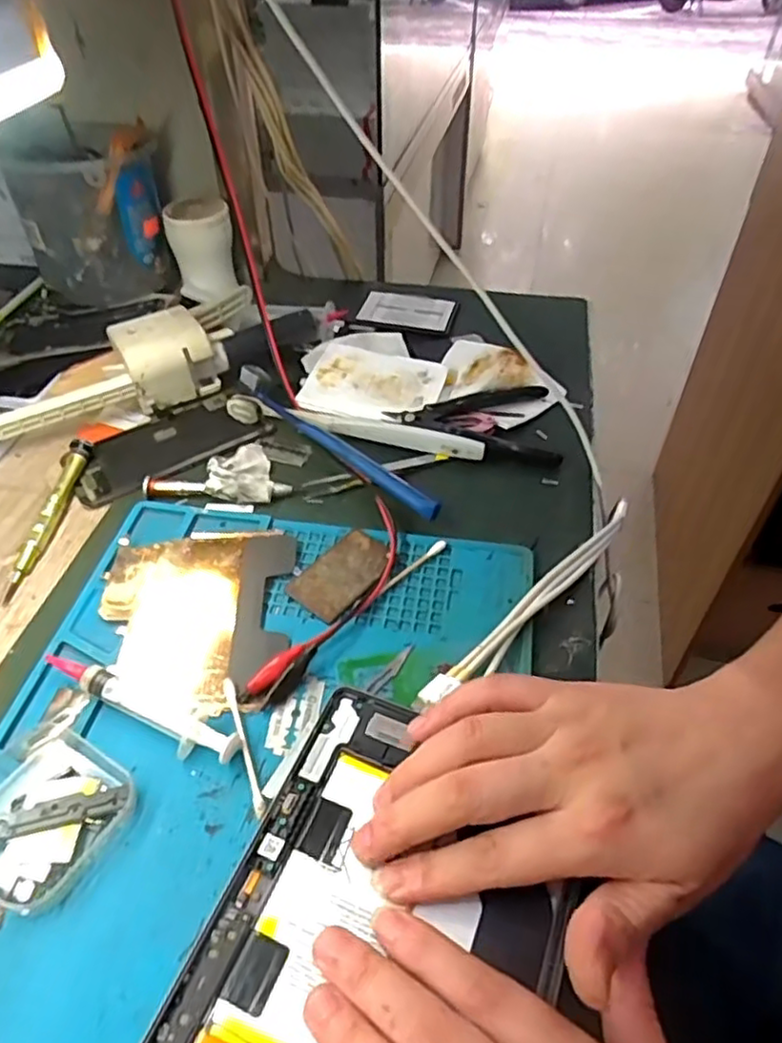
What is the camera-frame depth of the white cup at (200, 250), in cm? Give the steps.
Edges: (193, 198), (211, 302)
Real size across the line of sight: about 9.2 cm
Size in the image = sqrt((211 - 193)^2 + (302 - 198)^2) = 106 px
Focal length: about 670 px
Depth = focal length * real size / size in the image = 670 * 9.2 / 106 = 58.2 cm
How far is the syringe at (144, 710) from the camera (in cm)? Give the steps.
Edges: (45, 657), (236, 754)
Real size across the line of sight: about 10.2 cm
Size in the image = sqrt((236 - 45)^2 + (754 - 657)^2) = 214 px
Depth = focal length * real size / size in the image = 670 * 10.2 / 214 = 31.9 cm
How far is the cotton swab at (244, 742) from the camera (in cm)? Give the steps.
Edges: (226, 678), (262, 818)
Real size across the line of sight: about 6.7 cm
Size in the image = sqrt((262 - 226)^2 + (818 - 678)^2) = 145 px
Depth = focal length * real size / size in the image = 670 * 6.7 / 145 = 31.0 cm
